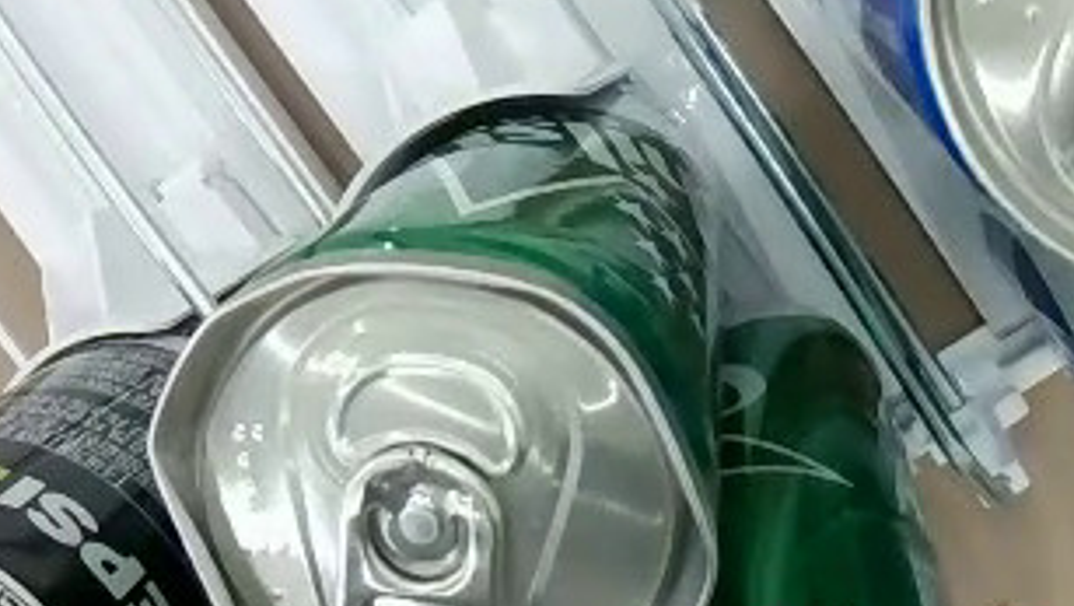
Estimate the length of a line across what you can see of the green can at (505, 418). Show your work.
Physical size ≈ 5.0 cm
Edge pixels: (159, 418), (708, 418)
Size in the image = 708 - 159 = 549 px
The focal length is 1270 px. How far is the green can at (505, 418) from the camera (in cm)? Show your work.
Distance from the camera = focal length * physical size / size in the image = 1270 * 5.0 / 549 = 11.6 cm
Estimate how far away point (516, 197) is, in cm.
12.4
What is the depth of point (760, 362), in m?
0.191
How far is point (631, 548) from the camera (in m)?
0.110
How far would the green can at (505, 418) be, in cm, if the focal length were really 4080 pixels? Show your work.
Distance from the camera = focal length * physical size / size in the image = 4080 * 5.0 / 549 = 37.2 cm
